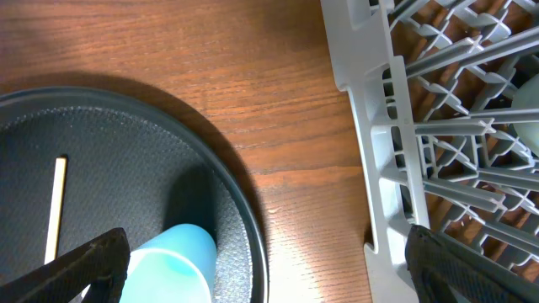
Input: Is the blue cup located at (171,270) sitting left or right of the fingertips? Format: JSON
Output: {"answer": "left"}
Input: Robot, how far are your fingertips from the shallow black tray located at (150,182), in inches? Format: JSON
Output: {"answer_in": 8.0}
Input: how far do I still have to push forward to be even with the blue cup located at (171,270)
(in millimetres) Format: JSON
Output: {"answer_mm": 113}
